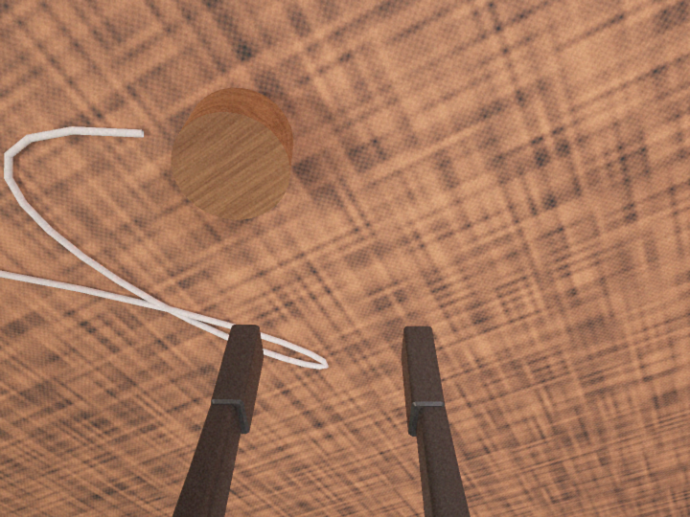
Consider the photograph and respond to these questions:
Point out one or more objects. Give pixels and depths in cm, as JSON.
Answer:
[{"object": "cylinder", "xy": [234, 154], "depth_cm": 17.4}]

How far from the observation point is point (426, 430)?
0.271ft

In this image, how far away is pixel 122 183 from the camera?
0.684 ft

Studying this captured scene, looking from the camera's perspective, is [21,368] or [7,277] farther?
[21,368]

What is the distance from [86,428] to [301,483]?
148 millimetres

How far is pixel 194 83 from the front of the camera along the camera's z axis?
185mm

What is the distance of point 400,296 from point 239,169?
0.112m

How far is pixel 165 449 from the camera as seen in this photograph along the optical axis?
321 millimetres

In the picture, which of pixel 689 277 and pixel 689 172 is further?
pixel 689 277

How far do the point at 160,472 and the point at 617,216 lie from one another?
321mm

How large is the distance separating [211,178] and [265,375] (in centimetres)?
14.2

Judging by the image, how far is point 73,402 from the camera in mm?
290

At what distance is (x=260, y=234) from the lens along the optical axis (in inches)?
8.90

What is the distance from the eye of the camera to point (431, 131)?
0.200m

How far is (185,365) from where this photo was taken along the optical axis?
0.275m

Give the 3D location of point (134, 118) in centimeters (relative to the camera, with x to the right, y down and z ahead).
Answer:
(-8.2, -5.5, 19.2)

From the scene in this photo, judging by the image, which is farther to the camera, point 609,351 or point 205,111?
point 609,351

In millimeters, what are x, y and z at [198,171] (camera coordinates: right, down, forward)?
(-53, -31, 178)
